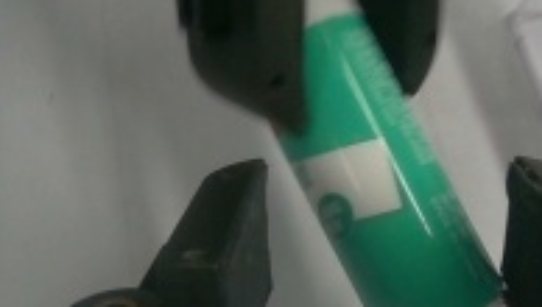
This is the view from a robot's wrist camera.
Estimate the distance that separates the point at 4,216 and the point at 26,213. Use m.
Roughly 0.005 m in a straight line.
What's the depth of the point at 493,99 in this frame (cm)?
Roughly 19.4 cm from the viewpoint.
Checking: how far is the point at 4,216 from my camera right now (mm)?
Looks like 146 mm.
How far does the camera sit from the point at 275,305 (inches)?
The depth is 5.9 in.
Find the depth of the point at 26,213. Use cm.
14.7 cm or so.
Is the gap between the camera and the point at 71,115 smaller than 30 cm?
yes
